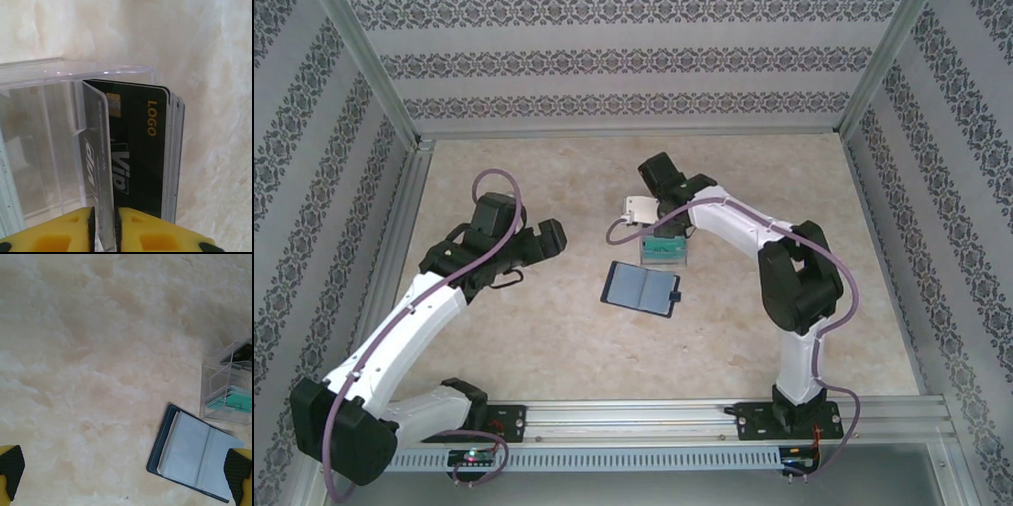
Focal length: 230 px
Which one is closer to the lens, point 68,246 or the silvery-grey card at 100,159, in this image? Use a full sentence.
Of point 68,246 and the silvery-grey card at 100,159, the one in front from the camera's view is point 68,246.
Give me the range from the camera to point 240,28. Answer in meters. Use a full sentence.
Relative to the camera, point 240,28 sits at a depth of 0.219 meters.
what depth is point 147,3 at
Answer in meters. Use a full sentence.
By my estimate, point 147,3 is 0.160 meters from the camera.
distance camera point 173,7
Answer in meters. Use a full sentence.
The distance from the camera to point 173,7 is 0.173 meters.
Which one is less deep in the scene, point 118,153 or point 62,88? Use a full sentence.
Of point 118,153 and point 62,88, nearest the camera position is point 118,153.
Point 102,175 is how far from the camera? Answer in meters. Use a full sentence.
The camera sees point 102,175 at a depth of 0.112 meters.
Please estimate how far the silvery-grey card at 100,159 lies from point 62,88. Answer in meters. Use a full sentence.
From the silvery-grey card at 100,159 to point 62,88 it is 0.062 meters.
